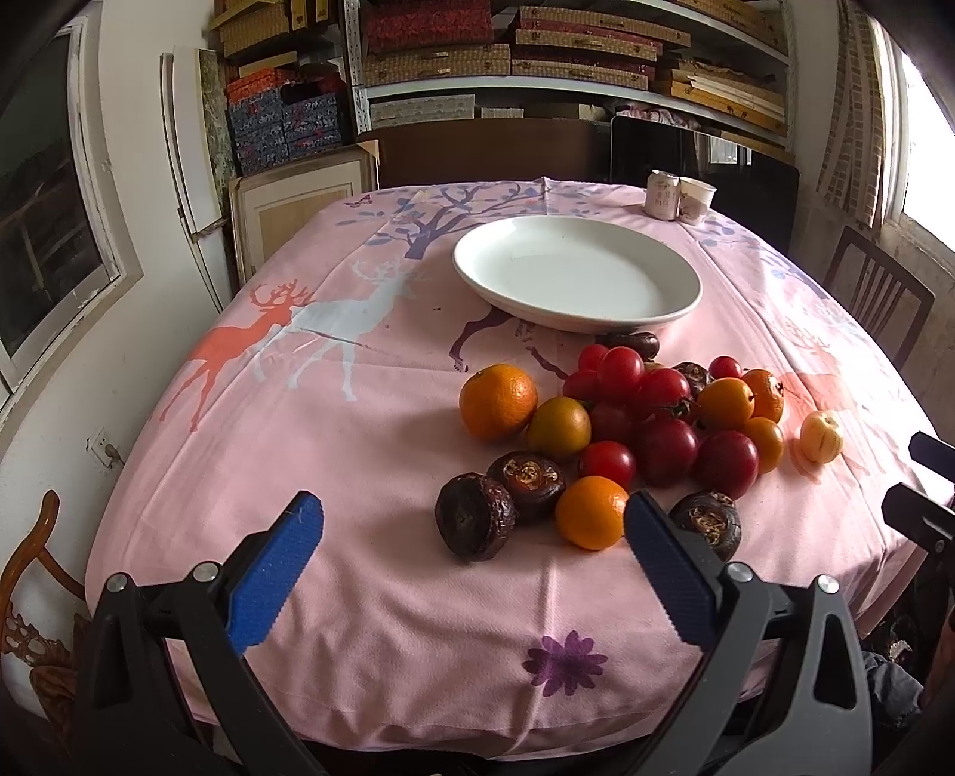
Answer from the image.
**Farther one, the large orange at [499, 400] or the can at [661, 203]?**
the can

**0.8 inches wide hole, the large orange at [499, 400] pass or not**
no

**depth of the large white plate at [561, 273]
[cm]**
37.8 centimetres

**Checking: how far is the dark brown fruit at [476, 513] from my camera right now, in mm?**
158 millimetres

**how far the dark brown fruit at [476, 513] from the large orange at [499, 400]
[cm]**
6.9 centimetres

